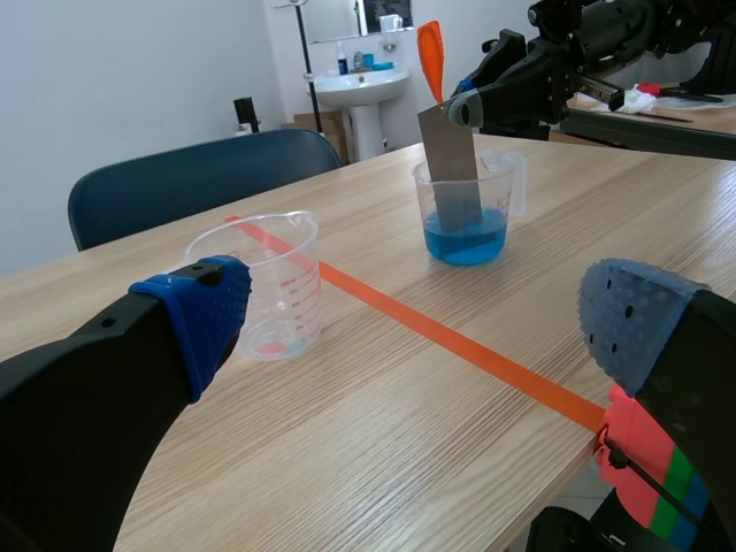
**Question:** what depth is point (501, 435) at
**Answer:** 25.1 cm.

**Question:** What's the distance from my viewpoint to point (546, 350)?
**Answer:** 31.0 cm.

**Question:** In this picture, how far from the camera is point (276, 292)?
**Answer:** 29.7 cm.

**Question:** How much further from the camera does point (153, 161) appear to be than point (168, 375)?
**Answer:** 60.9 cm.

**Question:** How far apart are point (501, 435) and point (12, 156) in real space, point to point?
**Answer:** 214.9 cm.

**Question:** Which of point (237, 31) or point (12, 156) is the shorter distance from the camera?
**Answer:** Point (12, 156).

